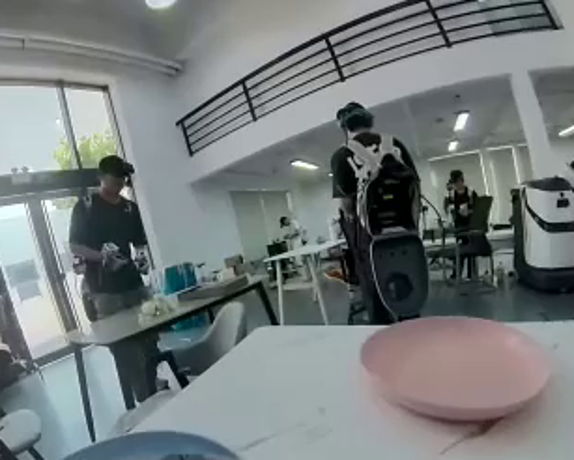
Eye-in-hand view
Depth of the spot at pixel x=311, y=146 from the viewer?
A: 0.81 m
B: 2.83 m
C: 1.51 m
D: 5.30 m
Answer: D
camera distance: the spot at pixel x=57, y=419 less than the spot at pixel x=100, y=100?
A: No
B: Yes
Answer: B
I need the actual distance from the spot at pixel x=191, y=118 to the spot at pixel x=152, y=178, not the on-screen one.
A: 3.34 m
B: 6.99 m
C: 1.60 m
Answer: C
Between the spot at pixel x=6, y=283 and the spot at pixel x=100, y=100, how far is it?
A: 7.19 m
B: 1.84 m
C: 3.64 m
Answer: C
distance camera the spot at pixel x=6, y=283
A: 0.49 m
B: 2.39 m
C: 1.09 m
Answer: B
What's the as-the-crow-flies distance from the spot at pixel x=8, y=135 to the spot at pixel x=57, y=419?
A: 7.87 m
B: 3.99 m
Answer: B
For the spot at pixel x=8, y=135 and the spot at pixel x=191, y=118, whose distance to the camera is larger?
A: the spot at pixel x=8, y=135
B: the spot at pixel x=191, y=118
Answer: B
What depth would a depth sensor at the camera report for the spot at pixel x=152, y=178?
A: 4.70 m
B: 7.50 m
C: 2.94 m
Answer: A
